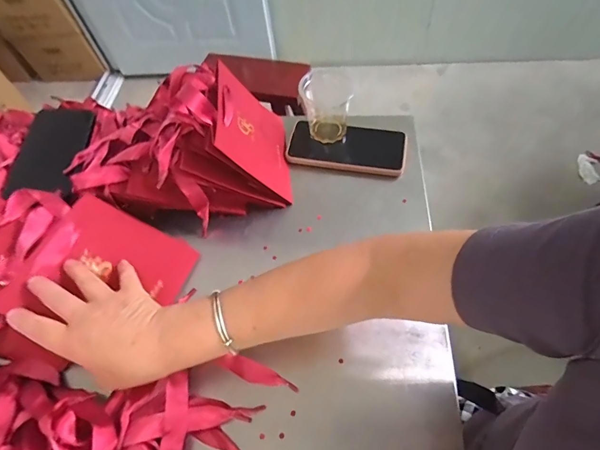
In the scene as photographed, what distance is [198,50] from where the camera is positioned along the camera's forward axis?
1773mm

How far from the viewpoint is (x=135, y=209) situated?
48.2 centimetres

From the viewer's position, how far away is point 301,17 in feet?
5.826

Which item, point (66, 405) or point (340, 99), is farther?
point (340, 99)

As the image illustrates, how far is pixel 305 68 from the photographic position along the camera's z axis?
117.2cm

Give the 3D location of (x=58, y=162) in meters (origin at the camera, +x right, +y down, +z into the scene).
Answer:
(-0.660, -0.173, 1.044)

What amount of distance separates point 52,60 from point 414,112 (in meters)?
1.782

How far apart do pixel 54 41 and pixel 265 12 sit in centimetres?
101.4

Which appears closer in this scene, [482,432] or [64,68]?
[482,432]

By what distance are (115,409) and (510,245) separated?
370 millimetres

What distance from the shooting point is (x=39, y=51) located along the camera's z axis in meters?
1.822

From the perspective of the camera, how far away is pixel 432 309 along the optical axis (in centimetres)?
28.2

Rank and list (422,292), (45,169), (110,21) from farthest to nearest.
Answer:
1. (110,21)
2. (45,169)
3. (422,292)

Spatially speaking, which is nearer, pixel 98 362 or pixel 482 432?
pixel 98 362

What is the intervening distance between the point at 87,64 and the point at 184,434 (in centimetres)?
207.1

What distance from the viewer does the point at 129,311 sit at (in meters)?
0.337

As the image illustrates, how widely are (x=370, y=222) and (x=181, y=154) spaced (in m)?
0.237

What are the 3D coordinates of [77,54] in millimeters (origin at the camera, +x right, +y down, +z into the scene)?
(-1084, -838, 1853)

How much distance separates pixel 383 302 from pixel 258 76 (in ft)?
3.623

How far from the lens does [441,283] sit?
0.273m

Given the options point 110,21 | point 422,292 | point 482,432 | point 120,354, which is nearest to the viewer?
point 422,292

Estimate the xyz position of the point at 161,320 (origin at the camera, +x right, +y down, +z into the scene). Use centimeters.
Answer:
(-12.2, 8.5, 33.2)

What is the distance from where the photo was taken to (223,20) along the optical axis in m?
1.655
